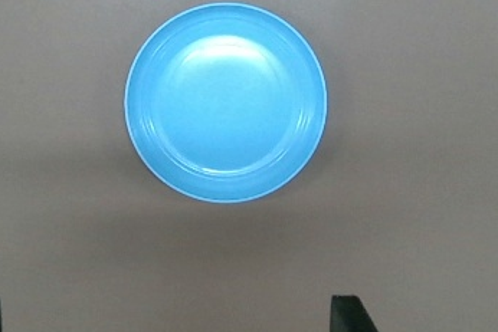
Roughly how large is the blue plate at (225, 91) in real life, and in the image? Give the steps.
True size ≈ 19.8 cm
Edges: (125, 102), (326, 102)
Size in pixels = 326 − 125 = 201 px
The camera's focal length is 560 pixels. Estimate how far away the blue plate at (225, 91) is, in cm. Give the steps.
Depth = focal length × true size ÷ size in pixels = 560 × 19.8 ÷ 201 = 55.2 cm
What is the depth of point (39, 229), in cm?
58.4
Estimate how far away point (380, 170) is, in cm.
57.6
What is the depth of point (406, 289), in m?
0.588
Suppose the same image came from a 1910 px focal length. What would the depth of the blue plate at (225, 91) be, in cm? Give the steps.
Depth = focal length × true size ÷ size in pixels = 1910 × 19.8 ÷ 201 = 188.1 cm
